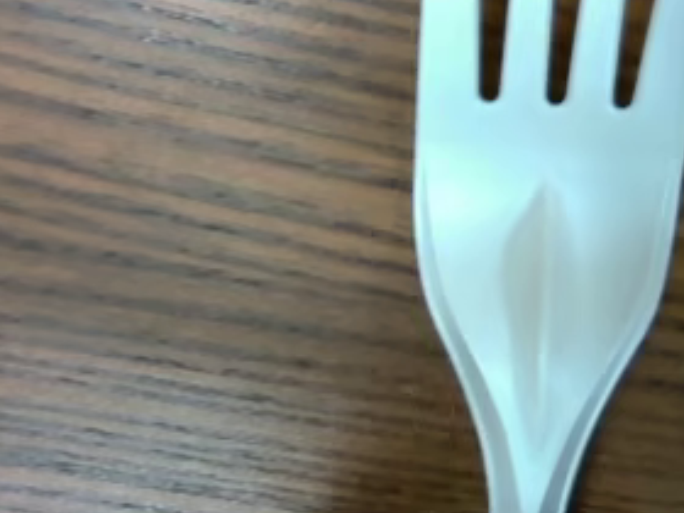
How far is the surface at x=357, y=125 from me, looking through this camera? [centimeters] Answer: 8.3
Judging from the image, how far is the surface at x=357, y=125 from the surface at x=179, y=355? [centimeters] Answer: 3.3
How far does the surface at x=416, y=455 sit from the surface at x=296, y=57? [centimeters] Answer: 4.5
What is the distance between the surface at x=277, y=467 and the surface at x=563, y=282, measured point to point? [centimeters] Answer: 4.0
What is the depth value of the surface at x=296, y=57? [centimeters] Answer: 8.3
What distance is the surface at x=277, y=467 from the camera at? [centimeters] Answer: 9.3
